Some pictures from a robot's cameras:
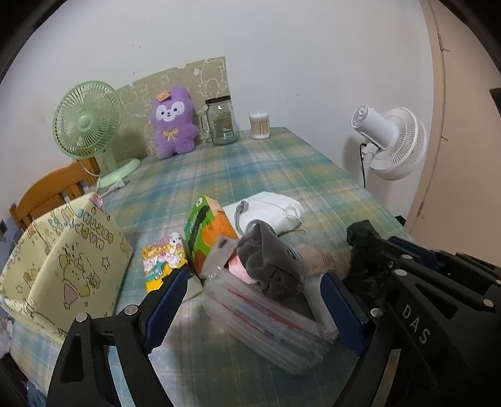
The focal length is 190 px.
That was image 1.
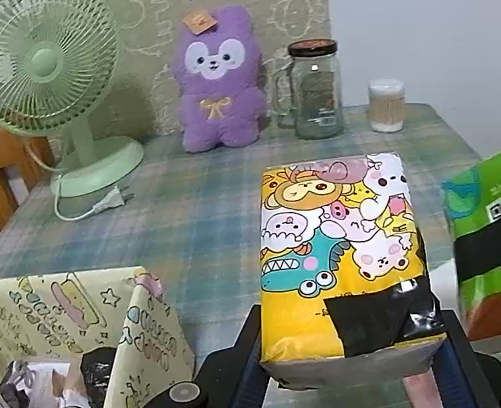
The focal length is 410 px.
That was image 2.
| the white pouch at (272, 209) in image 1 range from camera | 20.3 cm |
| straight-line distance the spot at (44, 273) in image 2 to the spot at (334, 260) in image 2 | 43.0 cm |
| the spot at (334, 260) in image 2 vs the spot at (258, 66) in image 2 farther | the spot at (258, 66) in image 2 |
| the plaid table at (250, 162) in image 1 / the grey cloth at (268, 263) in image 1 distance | 29.7 cm |
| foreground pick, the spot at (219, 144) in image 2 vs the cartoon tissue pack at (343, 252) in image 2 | the cartoon tissue pack at (343, 252) in image 2 |
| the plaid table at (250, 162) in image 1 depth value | 38.3 cm |
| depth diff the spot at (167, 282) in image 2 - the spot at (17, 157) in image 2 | -32.4 cm |
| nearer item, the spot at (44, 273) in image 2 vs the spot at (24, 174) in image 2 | the spot at (44, 273) in image 2 |
